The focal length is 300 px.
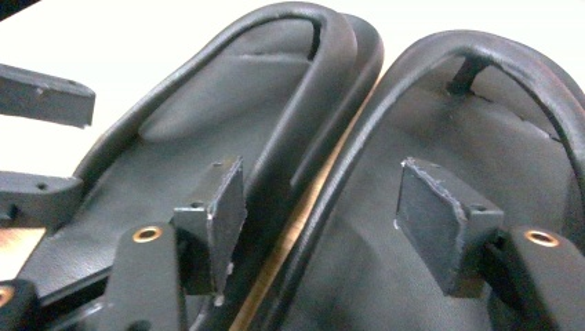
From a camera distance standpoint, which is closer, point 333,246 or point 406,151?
point 333,246

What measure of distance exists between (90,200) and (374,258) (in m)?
0.152

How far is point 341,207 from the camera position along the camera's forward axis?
15.4 centimetres

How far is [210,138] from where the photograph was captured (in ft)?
0.586

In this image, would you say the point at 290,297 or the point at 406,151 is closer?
the point at 290,297

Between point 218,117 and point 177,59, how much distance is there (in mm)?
91

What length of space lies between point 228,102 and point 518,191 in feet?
0.557

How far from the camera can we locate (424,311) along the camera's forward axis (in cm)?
12.5

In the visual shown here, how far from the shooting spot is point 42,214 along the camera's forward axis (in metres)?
0.106

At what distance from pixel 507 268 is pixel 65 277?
0.157 metres

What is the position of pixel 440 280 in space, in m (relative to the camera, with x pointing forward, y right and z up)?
(0.076, 0.038, -0.029)

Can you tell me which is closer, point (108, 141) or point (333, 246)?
point (333, 246)

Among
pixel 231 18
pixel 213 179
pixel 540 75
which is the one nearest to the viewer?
pixel 213 179

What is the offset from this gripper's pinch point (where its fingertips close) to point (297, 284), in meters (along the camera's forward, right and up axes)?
(0.020, -0.006, -0.046)

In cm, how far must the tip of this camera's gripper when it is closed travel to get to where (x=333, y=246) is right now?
4.6

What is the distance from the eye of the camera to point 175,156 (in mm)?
173

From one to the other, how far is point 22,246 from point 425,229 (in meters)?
0.190

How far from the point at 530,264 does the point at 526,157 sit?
0.450 ft

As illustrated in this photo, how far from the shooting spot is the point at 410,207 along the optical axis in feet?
0.297

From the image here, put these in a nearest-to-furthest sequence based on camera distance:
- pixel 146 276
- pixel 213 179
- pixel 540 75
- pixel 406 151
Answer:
pixel 146 276, pixel 213 179, pixel 540 75, pixel 406 151

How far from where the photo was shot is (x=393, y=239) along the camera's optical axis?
14.0cm

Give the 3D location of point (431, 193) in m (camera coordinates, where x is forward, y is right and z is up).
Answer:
(0.080, 0.037, -0.008)

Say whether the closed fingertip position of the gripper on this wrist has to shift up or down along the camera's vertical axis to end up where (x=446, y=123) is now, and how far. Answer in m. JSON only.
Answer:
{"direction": "up", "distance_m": 0.032}

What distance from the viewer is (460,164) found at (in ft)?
0.535

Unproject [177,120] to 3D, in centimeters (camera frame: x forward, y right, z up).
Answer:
(18.6, -7.1, 2.8)

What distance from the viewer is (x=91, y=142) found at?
0.637ft

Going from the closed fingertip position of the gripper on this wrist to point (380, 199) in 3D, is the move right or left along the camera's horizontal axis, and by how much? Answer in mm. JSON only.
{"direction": "right", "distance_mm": 36}
